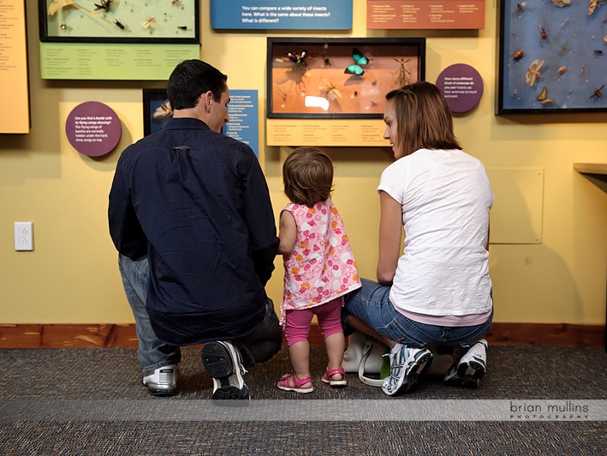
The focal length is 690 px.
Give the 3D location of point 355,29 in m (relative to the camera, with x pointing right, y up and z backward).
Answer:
(0.22, 0.82, -2.87)

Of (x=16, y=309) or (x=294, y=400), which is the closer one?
(x=294, y=400)

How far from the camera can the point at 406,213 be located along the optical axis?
2.35 meters

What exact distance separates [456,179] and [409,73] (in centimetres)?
72

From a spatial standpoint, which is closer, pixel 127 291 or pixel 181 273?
pixel 181 273

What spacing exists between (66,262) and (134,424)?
1.10m

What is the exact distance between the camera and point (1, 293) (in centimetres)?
300

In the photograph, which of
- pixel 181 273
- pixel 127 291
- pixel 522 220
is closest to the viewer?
pixel 181 273

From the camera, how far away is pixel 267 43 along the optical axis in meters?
2.80

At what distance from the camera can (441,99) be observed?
7.81 ft

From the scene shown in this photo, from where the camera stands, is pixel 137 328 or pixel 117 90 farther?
pixel 117 90

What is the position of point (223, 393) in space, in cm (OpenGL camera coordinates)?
(-26, -53, -223)

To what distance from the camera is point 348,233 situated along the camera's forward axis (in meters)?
2.98

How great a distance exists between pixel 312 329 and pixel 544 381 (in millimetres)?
983

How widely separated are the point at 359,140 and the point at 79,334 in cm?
146

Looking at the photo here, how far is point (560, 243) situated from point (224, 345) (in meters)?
1.60

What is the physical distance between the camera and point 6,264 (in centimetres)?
300

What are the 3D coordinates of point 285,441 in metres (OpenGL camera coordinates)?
(-0.05, -0.61, -2.00)

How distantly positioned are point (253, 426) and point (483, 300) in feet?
2.83

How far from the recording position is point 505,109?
2.84m

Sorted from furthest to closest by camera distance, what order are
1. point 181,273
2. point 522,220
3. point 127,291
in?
1. point 522,220
2. point 127,291
3. point 181,273

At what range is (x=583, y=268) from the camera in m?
2.98

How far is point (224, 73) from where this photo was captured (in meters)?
2.90
